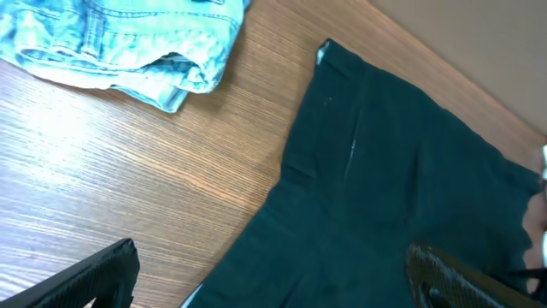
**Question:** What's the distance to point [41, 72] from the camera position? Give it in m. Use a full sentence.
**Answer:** The z-distance from the camera to point [41, 72] is 0.253 m.

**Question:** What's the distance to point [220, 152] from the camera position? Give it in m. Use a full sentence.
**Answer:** The z-distance from the camera to point [220, 152] is 0.321 m.

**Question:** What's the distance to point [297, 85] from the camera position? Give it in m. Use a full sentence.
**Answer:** The z-distance from the camera to point [297, 85] is 0.375 m.

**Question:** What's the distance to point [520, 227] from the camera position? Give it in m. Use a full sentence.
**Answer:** The z-distance from the camera to point [520, 227] is 0.514 m.

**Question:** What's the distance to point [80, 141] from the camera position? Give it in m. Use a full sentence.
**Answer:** The z-distance from the camera to point [80, 141] is 0.268 m.

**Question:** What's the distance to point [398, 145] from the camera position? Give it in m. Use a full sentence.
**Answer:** The z-distance from the camera to point [398, 145] is 0.419 m.

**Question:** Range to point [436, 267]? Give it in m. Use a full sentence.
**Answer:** The distance from the camera to point [436, 267] comes out to 0.078 m.

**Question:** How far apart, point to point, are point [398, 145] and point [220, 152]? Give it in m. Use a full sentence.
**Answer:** The actual distance between point [398, 145] and point [220, 152] is close to 0.270 m.

